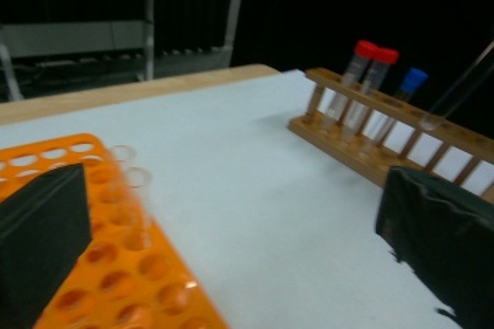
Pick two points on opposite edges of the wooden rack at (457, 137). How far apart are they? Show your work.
True span ~ 9.1 cm
Edge pixels: (373, 181), (405, 104)
Span in the image = sqrt((405 - 373)**2 + (181 - 104)**2) = 83 px
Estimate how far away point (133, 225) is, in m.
0.195
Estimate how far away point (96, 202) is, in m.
0.208
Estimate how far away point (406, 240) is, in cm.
7.4
